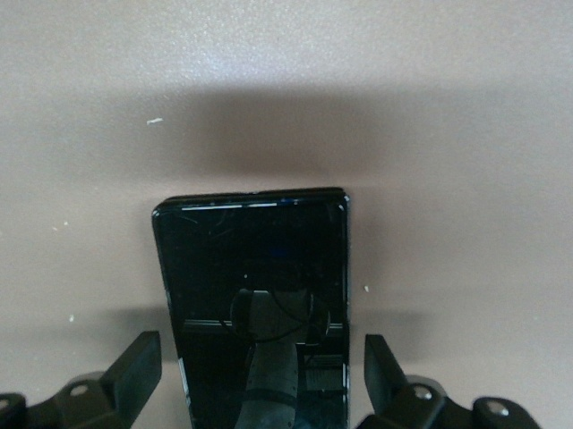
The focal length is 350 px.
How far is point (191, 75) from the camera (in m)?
0.116
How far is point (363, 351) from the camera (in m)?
0.155
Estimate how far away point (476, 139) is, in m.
0.124
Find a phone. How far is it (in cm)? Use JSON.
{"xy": [234, 249], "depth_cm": 12.7}
